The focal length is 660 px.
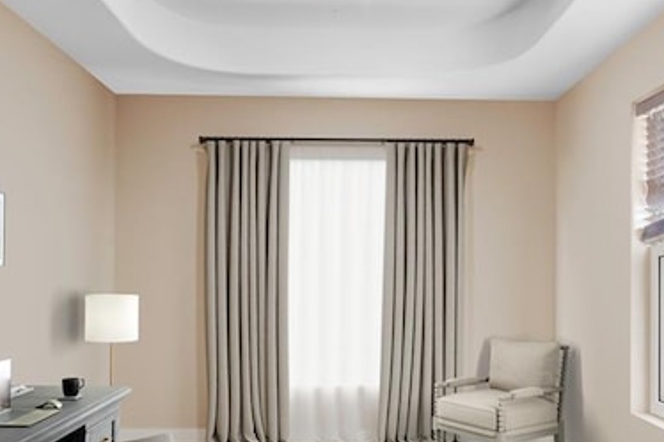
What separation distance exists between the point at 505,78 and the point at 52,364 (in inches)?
138

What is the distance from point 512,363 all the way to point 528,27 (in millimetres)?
2308

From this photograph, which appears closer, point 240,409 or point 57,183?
point 57,183

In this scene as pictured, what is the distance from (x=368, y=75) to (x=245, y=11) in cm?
90

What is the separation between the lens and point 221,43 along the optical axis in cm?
456

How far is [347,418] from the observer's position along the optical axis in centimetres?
508

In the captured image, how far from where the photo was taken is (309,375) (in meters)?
5.10

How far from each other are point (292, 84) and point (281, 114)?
44cm

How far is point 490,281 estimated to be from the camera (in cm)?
518

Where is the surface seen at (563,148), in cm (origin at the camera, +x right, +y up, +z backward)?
(176, 55, -507)

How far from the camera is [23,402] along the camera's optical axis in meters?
2.93

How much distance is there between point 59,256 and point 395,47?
2.57m

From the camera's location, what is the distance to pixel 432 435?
4.94 meters

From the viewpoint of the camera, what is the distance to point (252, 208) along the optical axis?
5066 mm

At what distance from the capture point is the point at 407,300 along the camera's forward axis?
16.5ft

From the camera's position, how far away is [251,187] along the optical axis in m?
5.08

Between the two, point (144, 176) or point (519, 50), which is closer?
point (519, 50)

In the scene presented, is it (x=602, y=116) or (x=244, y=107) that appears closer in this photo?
(x=602, y=116)

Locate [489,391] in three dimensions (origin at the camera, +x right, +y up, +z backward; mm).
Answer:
(1151, -1249, -4760)

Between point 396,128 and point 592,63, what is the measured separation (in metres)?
1.51

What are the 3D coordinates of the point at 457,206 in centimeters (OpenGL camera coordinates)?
(97, 10, -513)
